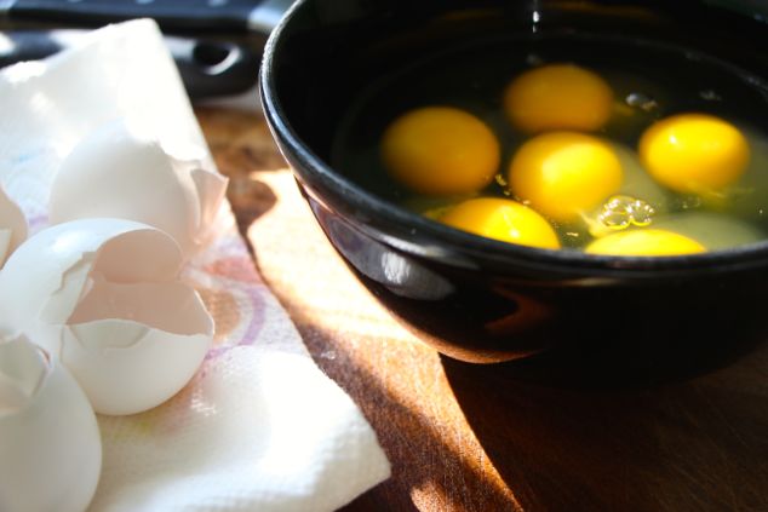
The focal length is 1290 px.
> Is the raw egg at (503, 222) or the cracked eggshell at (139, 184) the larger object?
The cracked eggshell
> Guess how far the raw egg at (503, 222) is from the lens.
39.8 cm
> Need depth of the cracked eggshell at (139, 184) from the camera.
42.7 cm
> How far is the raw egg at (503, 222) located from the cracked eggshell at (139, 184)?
12.2 cm
